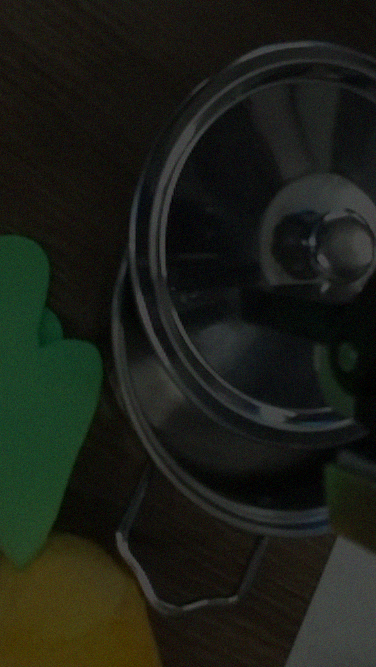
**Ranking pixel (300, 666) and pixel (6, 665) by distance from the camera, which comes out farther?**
pixel (300, 666)

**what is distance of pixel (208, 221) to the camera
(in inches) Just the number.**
6.8

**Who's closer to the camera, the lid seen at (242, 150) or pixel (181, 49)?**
lid seen at (242, 150)

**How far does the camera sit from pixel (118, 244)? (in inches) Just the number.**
8.0

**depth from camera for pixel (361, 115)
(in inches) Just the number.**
7.4

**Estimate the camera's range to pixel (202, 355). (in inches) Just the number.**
6.9

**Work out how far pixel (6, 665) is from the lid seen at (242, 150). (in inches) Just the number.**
4.6

